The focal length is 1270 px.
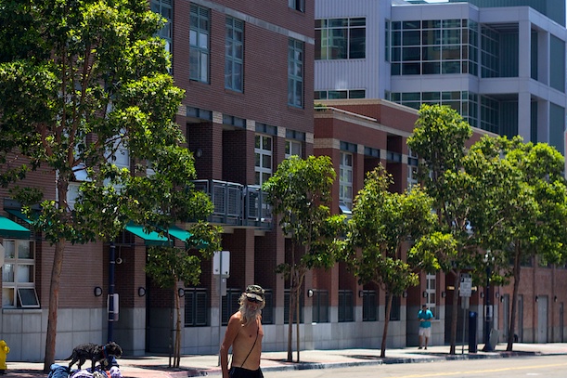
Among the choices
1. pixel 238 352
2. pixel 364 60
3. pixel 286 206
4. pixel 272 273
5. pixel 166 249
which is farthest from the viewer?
pixel 364 60

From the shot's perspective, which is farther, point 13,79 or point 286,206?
point 286,206

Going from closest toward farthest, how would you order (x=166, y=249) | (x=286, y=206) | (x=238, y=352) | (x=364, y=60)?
(x=238, y=352) < (x=166, y=249) < (x=286, y=206) < (x=364, y=60)

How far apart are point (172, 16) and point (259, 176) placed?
24.2ft

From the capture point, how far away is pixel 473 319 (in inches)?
2036

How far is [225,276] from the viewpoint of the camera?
34.5 meters

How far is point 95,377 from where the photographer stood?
1317 cm

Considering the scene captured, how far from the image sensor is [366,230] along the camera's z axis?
4238cm

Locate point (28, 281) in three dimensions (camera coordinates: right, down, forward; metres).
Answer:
(-6.78, 2.47, 33.88)

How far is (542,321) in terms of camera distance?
74.0 m

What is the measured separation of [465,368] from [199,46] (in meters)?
13.6

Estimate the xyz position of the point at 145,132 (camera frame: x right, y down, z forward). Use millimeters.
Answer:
(-3019, -1236, 27806)

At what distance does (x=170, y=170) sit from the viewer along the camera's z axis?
29.3m

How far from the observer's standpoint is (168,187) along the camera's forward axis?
1130 inches

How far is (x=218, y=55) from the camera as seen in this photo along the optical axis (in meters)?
42.5

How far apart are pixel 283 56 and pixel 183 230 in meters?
9.81

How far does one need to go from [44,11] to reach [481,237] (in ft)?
83.1

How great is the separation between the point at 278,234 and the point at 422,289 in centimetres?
1303

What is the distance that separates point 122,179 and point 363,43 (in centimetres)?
5009

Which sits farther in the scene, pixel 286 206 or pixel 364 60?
pixel 364 60

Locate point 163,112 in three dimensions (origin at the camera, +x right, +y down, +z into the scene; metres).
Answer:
(-2.67, -1.70, 28.43)

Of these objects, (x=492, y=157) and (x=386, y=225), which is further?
(x=492, y=157)

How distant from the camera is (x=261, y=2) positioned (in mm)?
45267
